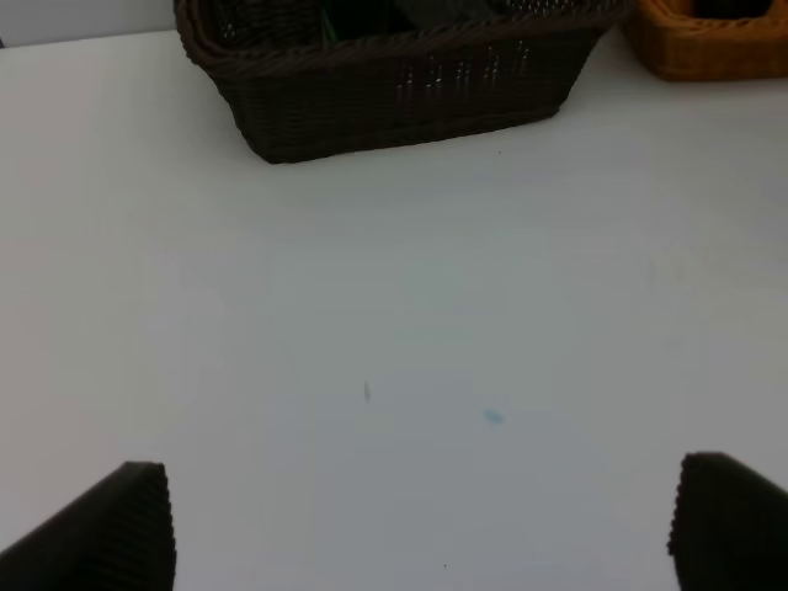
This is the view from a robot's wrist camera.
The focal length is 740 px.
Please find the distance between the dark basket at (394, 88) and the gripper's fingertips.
417 mm
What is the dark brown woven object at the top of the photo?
A wicker basket
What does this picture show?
A mostly bare white surface with a dark woven basket and part of an orange-brown container at the far edge, and two dark gripper fingers in the lower corners.
